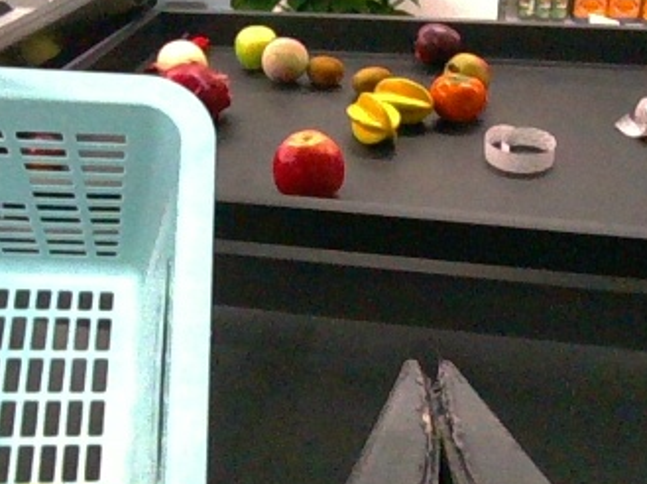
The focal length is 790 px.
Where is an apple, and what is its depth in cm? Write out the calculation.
Pixel: (307, 156)
Opposite edges: (274, 162), (343, 162)
Apparent size = 343 - 274 = 69 px
Physical size: about 8.8 cm
Depth = focal length * physical size / apparent size = 790 * 8.8 / 69 = 100.8 cm
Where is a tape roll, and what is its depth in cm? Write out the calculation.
Pixel: (516, 150)
Opposite edges: (483, 146), (554, 155)
Apparent size = sqrt((554 - 483)^2 + (155 - 146)^2) = 72 px
Physical size: about 9.7 cm
Depth = focal length * physical size / apparent size = 790 * 9.7 / 72 = 106.4 cm
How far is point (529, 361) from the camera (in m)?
0.748
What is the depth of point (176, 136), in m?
0.399
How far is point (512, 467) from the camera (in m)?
0.078
